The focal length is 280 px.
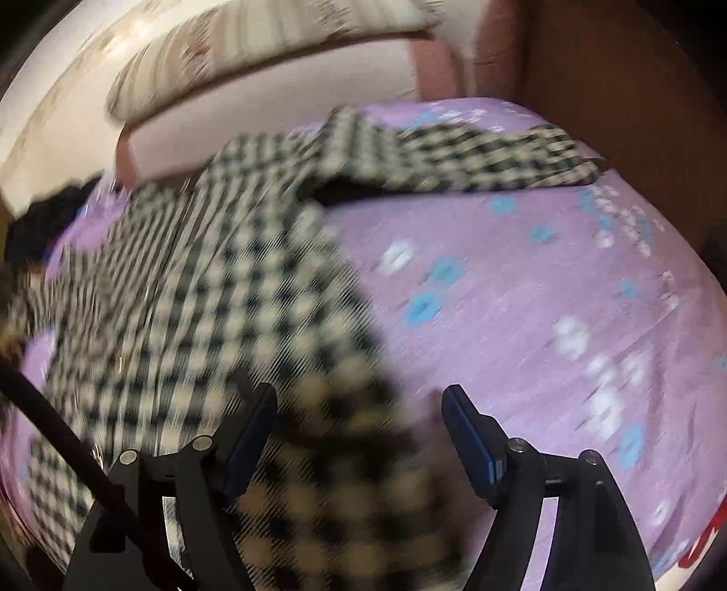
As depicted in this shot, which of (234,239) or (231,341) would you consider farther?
(234,239)

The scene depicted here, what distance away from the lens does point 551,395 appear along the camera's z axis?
11.6cm

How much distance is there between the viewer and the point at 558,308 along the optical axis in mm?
142

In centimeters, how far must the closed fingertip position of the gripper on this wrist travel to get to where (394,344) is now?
3.9

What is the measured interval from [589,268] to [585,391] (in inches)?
3.86

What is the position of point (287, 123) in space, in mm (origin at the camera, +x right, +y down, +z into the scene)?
(-140, -368, 442)

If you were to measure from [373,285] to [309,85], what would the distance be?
0.473m

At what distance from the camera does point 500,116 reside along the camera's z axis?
33.6cm

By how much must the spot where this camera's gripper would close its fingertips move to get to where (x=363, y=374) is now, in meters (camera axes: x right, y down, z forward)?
(0.001, -0.006, 0.009)

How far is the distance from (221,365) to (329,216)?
0.152m

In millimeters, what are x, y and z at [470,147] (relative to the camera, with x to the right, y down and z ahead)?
(117, -172, 239)

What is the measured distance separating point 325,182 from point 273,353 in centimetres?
14.4

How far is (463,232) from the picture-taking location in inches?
7.70

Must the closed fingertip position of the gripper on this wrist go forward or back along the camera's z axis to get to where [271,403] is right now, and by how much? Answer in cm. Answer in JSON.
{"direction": "back", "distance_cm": 2.3}

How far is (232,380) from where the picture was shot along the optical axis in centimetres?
15.3

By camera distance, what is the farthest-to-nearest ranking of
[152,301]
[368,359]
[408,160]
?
[408,160] → [152,301] → [368,359]

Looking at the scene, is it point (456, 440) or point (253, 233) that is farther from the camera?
point (253, 233)

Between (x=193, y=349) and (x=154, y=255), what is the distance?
167 mm

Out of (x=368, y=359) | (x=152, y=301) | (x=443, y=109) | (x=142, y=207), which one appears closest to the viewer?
(x=368, y=359)

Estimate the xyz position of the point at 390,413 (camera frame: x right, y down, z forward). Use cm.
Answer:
(1.4, 4.7, 12.4)

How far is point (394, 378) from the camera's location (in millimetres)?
132

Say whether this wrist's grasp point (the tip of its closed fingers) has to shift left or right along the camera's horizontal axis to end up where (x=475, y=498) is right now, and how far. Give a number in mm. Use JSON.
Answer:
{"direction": "right", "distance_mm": 51}

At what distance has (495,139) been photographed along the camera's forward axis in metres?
0.228

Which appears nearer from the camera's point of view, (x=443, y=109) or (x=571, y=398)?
(x=571, y=398)

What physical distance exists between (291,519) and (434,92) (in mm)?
664

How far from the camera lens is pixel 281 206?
22.9cm

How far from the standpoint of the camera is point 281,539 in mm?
95
